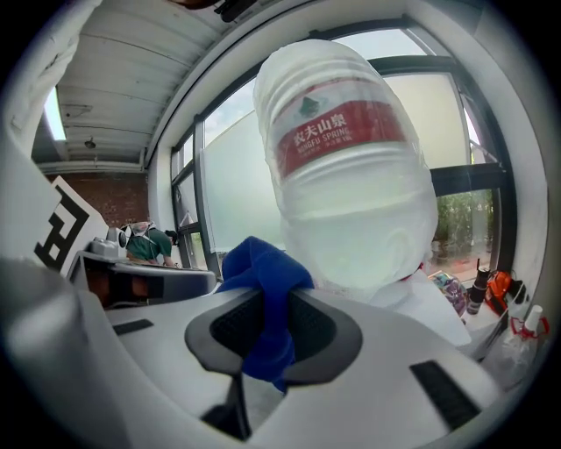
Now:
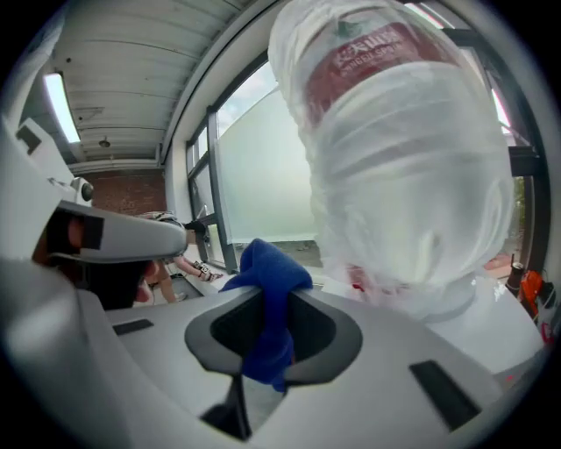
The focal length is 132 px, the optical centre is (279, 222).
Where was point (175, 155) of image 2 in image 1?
[160, 161]
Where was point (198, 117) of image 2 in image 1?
[185, 124]
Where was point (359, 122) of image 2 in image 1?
[305, 193]
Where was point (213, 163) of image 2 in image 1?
[198, 172]
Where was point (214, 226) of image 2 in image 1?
[197, 234]
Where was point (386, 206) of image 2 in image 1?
[316, 245]
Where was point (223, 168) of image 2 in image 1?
[207, 178]
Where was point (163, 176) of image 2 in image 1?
[146, 181]
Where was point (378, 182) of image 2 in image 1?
[312, 232]
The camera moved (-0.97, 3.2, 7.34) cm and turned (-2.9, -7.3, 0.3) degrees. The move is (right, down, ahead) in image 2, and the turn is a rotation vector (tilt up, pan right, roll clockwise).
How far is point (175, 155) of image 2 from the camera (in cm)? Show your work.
In image 1: (160, 161)
Lens distortion: too large to triangulate
Depth ~ 176.5 cm
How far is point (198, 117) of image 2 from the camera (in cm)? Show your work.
In image 1: (185, 124)
Lens distortion: too large to triangulate
Depth ~ 144.1 cm
